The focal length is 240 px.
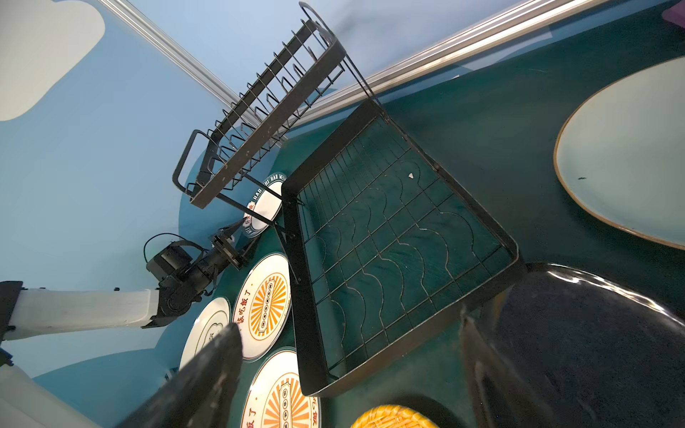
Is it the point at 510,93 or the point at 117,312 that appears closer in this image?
the point at 510,93

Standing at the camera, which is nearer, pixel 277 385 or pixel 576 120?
pixel 576 120

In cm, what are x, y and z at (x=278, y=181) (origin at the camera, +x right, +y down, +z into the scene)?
(-20.6, -4.2, 74.7)

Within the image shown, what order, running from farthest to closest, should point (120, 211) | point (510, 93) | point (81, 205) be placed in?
point (120, 211) → point (81, 205) → point (510, 93)

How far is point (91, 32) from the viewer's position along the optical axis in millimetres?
572

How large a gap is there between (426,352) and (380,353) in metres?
0.07

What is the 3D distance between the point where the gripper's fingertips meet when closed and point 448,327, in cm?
24.5

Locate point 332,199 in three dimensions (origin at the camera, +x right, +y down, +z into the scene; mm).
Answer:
(-26, 6, 528)

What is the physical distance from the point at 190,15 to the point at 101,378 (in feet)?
2.74

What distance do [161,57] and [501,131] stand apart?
2.795ft

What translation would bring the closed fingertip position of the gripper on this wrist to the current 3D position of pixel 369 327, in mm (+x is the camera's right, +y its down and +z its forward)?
(36, 124, 246)

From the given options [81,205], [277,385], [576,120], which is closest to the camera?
[576,120]

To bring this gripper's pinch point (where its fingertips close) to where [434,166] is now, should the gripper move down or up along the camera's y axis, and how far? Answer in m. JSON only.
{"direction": "up", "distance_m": 0.090}

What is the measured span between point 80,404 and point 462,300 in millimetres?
849

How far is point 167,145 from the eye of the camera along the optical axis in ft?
2.21

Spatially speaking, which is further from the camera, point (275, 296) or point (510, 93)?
point (275, 296)

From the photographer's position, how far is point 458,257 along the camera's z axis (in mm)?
306

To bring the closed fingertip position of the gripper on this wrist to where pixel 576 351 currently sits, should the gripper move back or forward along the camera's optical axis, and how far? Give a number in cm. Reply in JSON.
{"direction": "forward", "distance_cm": 11.5}

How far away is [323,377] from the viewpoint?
1.052 ft

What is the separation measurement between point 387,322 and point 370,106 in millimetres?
400

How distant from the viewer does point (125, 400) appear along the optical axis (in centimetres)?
59.6

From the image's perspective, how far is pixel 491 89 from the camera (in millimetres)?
401

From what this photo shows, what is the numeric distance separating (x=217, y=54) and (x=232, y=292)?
0.60 metres

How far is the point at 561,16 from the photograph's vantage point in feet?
0.99

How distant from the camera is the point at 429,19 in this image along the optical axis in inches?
16.04

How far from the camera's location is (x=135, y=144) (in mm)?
624

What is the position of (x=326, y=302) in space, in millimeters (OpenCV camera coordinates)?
(-30, 172, 415)
